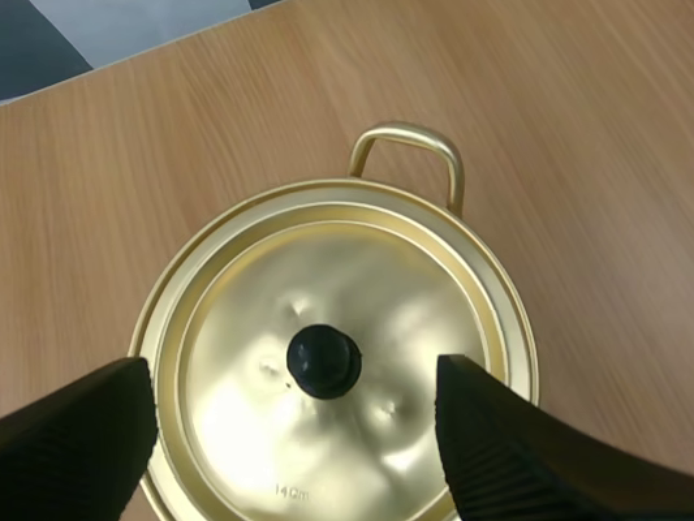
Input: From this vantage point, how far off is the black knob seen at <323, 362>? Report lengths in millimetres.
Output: 186 millimetres
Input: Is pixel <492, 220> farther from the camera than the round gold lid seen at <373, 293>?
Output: yes
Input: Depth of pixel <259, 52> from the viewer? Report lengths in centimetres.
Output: 36.1 centimetres
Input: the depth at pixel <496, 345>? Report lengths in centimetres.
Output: 21.1 centimetres
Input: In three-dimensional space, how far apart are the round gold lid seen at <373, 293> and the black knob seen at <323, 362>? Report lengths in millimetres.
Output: 48 millimetres
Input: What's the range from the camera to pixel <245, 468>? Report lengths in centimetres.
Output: 20.4 centimetres
